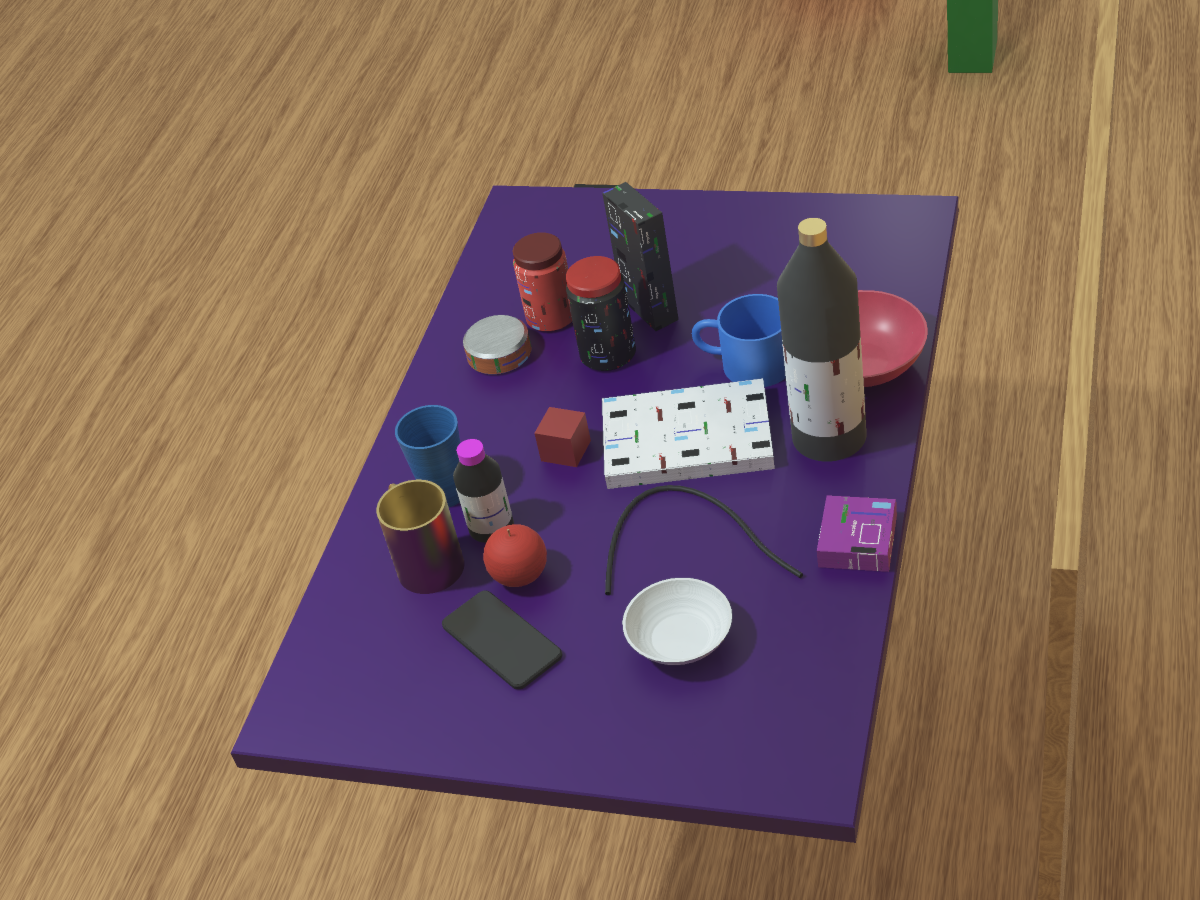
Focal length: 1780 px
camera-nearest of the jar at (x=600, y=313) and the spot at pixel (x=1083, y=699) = the jar at (x=600, y=313)
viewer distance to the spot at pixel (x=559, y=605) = 2.0 m
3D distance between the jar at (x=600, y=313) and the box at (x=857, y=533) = 0.4 m
